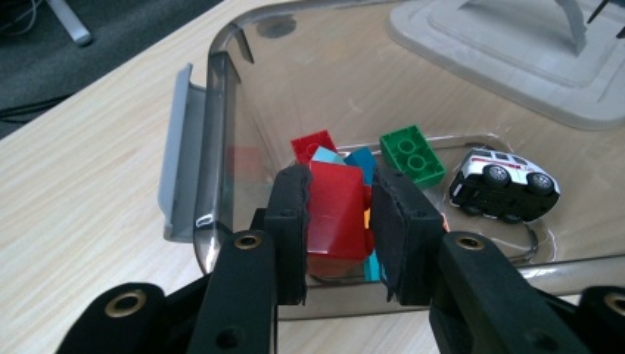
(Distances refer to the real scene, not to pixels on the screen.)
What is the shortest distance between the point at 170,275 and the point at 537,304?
24.3 cm

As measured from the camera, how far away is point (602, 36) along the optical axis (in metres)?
0.314

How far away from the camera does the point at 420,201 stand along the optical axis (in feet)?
0.279

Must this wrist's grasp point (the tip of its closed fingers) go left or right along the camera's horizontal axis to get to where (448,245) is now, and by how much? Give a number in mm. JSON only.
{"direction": "right", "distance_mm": 20}

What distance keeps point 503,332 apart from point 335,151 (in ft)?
0.690

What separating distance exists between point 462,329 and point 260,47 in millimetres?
175

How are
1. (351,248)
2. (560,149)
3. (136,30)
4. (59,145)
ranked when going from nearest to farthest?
(351,248), (560,149), (59,145), (136,30)

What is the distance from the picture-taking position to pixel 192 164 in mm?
140

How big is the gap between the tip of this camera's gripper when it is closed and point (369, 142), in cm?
18.0

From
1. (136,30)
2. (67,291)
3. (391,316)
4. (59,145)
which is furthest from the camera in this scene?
(136,30)

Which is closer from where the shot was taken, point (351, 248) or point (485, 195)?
point (351, 248)

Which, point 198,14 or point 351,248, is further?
point 198,14

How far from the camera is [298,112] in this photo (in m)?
0.257

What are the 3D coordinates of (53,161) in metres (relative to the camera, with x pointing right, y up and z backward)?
(-0.244, 0.015, -0.299)

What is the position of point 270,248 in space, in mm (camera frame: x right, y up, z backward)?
(-9, -16, -71)

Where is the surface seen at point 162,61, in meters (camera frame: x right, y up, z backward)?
(-0.167, 0.130, -0.355)

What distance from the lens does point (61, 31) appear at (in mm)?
1385

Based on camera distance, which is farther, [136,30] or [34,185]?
[136,30]

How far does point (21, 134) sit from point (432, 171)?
39.2 cm

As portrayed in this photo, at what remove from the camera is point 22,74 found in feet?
4.177

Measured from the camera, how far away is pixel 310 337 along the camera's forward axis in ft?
0.709

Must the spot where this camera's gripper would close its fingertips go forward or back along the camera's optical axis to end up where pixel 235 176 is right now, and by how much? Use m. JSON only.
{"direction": "forward", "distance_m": 0.036}

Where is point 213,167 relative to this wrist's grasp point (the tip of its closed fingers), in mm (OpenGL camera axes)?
(-52, 12, -22)

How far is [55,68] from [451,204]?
1605 mm

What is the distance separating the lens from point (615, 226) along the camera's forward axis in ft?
0.777

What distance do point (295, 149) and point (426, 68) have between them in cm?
16.7

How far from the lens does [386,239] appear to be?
9.0cm
